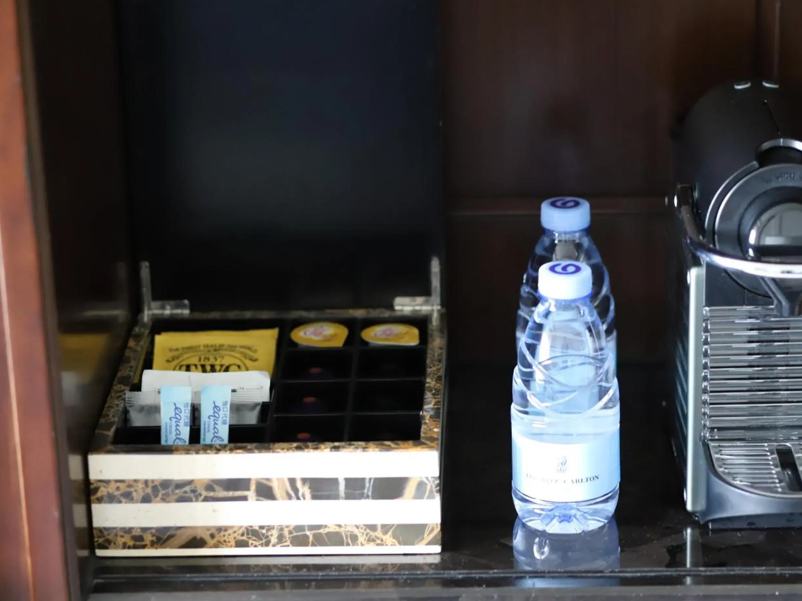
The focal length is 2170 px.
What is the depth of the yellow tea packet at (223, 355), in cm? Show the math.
Edge pixels: (153, 347), (276, 352)
Physical span ~ 8.0 cm
Apparent span = sqrt((276 - 153)**2 + (352 - 347)**2) = 123 px
Depth = focal length * physical span / apparent span = 2170 * 8.0 / 123 = 141.1 cm
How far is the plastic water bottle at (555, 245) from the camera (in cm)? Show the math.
Edge pixels: (546, 199), (614, 361)
Physical span ~ 11.9 cm
Apparent span = sqrt((614 - 546)**2 + (361 - 199)**2) = 176 px
Depth = focal length * physical span / apparent span = 2170 * 11.9 / 176 = 146.7 cm
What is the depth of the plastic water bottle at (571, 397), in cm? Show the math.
Edge pixels: (566, 260), (565, 534)
Physical span ~ 16.7 cm
Apparent span = sqrt((566 - 565)**2 + (534 - 260)**2) = 274 px
Depth = focal length * physical span / apparent span = 2170 * 16.7 / 274 = 132.3 cm
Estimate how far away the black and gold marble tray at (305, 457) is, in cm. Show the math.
Edge pixels: (93, 435), (443, 435)
Physical span ~ 20.7 cm
Apparent span = 443 - 93 = 350 px
Depth = focal length * physical span / apparent span = 2170 * 20.7 / 350 = 128.3 cm
